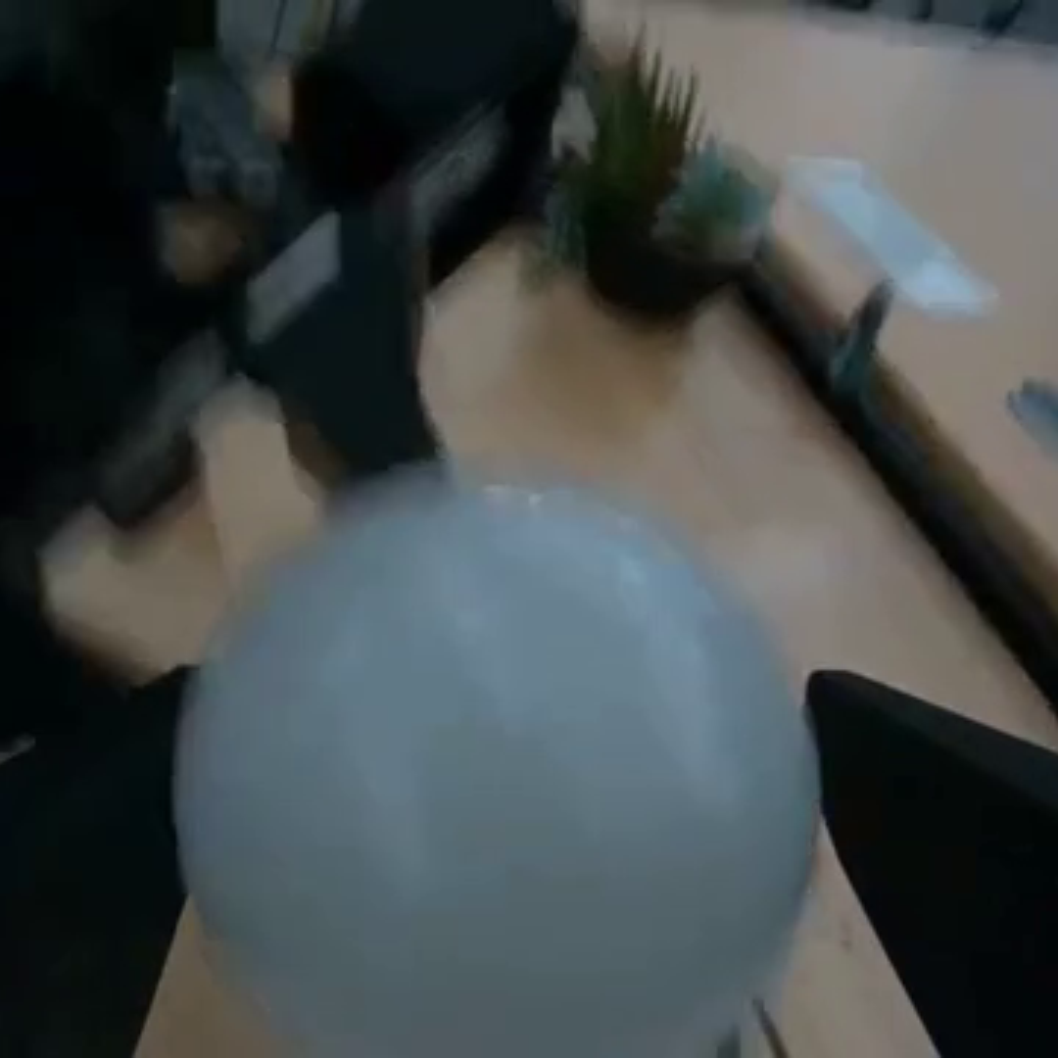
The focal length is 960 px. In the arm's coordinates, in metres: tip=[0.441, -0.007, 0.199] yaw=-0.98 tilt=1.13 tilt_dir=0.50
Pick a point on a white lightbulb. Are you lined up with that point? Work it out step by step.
White lightbulb: at (501, 762)
Where the gripper would land if lowered straight down: (506, 696)
Gap right in the picture ≈ -0.008 m
Gap up in the picture ≈ -0.020 m
Picture right, in the arm's axes = (cos(yaw), sin(yaw)) = (cos(-0.98), sin(-0.98)) = (0.557, -0.830)
Picture up, in the arm's axes = (-sin(yaw), cos(yaw)) = (0.830, 0.557)
Move = gap right × picture right + gap up × picture up = -0.008 × (0.557, -0.830) + (-0.020) × (0.830, 0.557) = (-0.021, -0.005) m
New position = tip + move = (0.441, -0.007) + (-0.021, -0.005) = (0.420, -0.012) m
Length of the move = √((-0.021)² + (-0.005)²) = 0.022 m
Lined up (within 0.02 m)? 0.022 ≥ 0.02, so no
